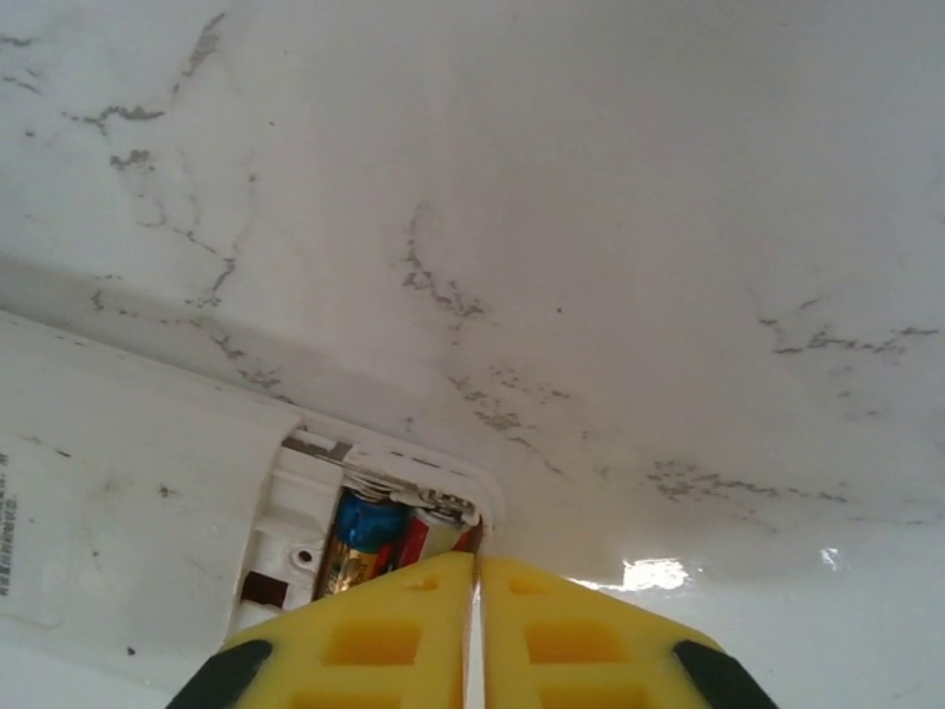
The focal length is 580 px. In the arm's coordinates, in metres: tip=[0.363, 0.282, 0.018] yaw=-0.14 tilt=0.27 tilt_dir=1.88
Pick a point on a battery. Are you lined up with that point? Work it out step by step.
Battery: at (369, 525)
Where the gripper would land: (481, 558)
Offset right in the picture ≈ -0.015 m
Offset up in the picture ≈ 0.012 m
Picture right, in the arm's axes = (cos(yaw), sin(yaw)) = (cos(-0.14), sin(-0.14)) = (0.990, -0.140)
Picture up, in the arm's axes = (-sin(yaw), cos(yaw)) = (0.140, 0.990)
Move = offset right · picture right + offset up · picture up = -0.015 · (0.990, -0.140) + 0.012 · (0.140, 0.990) = (-0.013, 0.014) m
Target = tip + move = (0.363, 0.282) + (-0.013, 0.014) = (0.350, 0.296) m
Distance to move = √((-0.013)² + 0.014²) = 0.019 m
Lined up (within 0.02 m)? 0.019 < 0.02, so yes
